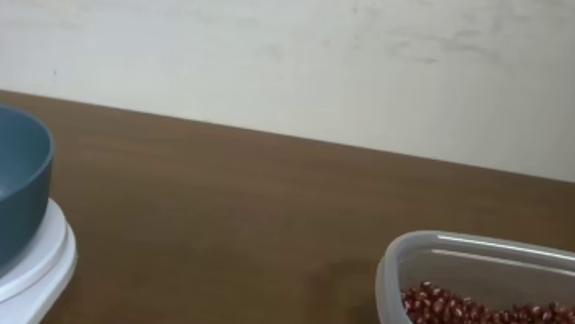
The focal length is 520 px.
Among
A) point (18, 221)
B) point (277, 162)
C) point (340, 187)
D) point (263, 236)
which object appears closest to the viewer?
point (18, 221)

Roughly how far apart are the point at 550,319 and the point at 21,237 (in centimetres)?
31.8

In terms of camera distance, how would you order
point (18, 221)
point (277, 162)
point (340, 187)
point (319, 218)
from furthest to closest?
point (277, 162) → point (340, 187) → point (319, 218) → point (18, 221)

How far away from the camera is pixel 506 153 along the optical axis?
61.2 centimetres

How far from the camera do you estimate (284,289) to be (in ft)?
1.24

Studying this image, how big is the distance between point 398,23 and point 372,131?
0.12 meters

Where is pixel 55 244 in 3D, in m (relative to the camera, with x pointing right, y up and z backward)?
(-0.151, -0.053, -0.333)

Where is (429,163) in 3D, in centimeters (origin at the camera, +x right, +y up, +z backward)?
(16.3, -0.2, -61.0)

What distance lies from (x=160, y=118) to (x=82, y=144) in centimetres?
10.9

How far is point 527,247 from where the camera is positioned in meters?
0.33

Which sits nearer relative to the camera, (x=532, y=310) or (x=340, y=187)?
(x=532, y=310)

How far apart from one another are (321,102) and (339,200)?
15.1 cm

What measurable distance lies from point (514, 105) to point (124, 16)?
0.45 m

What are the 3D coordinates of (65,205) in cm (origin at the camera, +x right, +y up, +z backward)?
(-19.0, -3.7, -44.1)

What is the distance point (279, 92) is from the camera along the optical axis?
2.016ft

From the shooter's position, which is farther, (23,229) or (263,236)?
(263,236)

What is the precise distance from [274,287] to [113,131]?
0.30 m

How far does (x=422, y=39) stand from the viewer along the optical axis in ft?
1.87

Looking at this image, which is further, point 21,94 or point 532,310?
point 21,94

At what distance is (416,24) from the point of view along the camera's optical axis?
565mm

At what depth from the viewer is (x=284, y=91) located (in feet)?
2.01

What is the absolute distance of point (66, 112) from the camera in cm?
61.6

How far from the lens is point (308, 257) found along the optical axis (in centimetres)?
41.7
